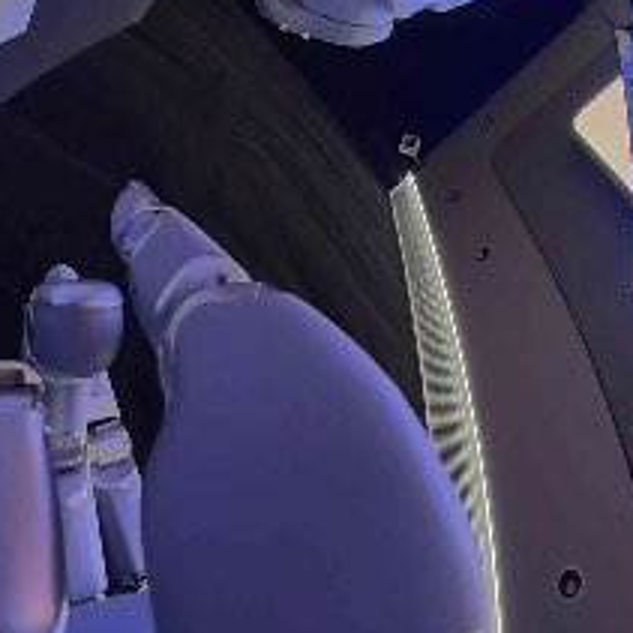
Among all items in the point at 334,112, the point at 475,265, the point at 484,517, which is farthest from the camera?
the point at 334,112

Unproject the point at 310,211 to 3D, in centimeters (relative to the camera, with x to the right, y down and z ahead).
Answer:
(-1.6, -33.6, 164.2)

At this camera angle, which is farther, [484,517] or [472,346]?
[472,346]

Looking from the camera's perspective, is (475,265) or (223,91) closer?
(223,91)

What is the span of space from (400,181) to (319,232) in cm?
177.5

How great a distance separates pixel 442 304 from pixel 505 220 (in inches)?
21.29

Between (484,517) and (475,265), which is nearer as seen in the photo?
(484,517)

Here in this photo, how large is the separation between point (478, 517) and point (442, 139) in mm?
2413

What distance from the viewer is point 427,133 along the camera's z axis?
10.192 feet

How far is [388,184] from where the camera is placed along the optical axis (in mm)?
3175

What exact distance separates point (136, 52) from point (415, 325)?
5.704 feet

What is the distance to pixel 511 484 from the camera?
4.702 feet

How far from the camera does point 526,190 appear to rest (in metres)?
2.24

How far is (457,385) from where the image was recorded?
1854 mm

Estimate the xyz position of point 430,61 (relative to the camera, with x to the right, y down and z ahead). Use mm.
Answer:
(944, -1511, 2934)

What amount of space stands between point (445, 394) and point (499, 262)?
665mm

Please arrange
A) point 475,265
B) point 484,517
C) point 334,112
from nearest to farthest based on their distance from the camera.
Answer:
1. point 484,517
2. point 475,265
3. point 334,112

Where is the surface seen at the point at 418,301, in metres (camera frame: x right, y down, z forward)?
(0.587, -0.071, 2.367)

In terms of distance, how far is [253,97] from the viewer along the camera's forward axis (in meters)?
1.77

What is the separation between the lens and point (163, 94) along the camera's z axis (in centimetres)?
111.1

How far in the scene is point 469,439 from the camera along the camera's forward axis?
1.66 meters

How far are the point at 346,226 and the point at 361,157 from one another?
1277 millimetres

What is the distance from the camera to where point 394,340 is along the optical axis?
1857mm
